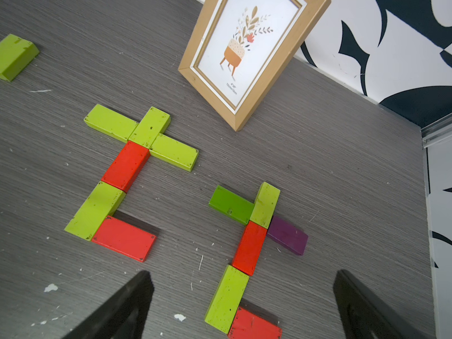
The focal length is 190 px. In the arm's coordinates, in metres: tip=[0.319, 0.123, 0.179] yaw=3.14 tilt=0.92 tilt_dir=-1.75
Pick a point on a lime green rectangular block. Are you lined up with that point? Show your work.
Lime green rectangular block: at (221, 310)
Spot straight below the gripper: (218, 271)
Gap right in the picture ≈ 0.006 m
Gap up in the picture ≈ -0.037 m
Picture right, in the arm's axes = (cos(yaw), sin(yaw)) = (cos(3.14), sin(3.14)) = (-1.000, 0.002)
Picture up, in the arm's axes = (-sin(yaw), cos(yaw)) = (-0.002, -1.000)
Move = gap right × picture right + gap up × picture up = 0.006 × (-1.000, 0.002) + (-0.037) × (-0.002, -1.000) = (-0.006, 0.037) m
Target = tip + move = (0.319, 0.123) + (-0.006, 0.037) = (0.313, 0.160) m
Distance to move = √((-0.006)² + 0.037²) = 0.037 m
Lined up (within 0.02 m)? 0.037 ≥ 0.02, so no
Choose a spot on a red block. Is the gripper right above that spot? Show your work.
Red block: at (118, 236)
Spot straight below the gripper: (218, 271)
Gap right in the picture ≈ -0.117 m
Gap up in the picture ≈ 0.034 m
Picture right, in the arm's axes = (cos(yaw), sin(yaw)) = (cos(3.14), sin(3.14)) = (-1.000, 0.002)
Picture up, in the arm's axes = (-sin(yaw), cos(yaw)) = (-0.002, -1.000)
Move = gap right × picture right + gap up × picture up = -0.117 × (-1.000, 0.002) + 0.034 × (-0.002, -1.000) = (0.117, -0.034) m
Target = tip + move = (0.319, 0.123) + (0.117, -0.034) = (0.436, 0.089) m
Distance to move = √(0.117² + (-0.034)²) = 0.122 m
Lined up (within 0.02 m)? 0.122 ≥ 0.02, so no
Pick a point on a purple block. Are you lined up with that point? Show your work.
Purple block: at (284, 233)
Spot straight below the gripper: (218, 271)
Gap right in the picture ≈ 0.088 m
Gap up in the picture ≈ 0.044 m
Picture right, in the arm's axes = (cos(yaw), sin(yaw)) = (cos(3.14), sin(3.14)) = (-1.000, 0.002)
Picture up, in the arm's axes = (-sin(yaw), cos(yaw)) = (-0.002, -1.000)
Move = gap right × picture right + gap up × picture up = 0.088 × (-1.000, 0.002) + 0.044 × (-0.002, -1.000) = (-0.088, -0.044) m
Target = tip + move = (0.319, 0.123) + (-0.088, -0.044) = (0.231, 0.079) m
Distance to move = √((-0.088)² + (-0.044)²) = 0.098 m
Lined up (within 0.02 m)? 0.098 ≥ 0.02, so no
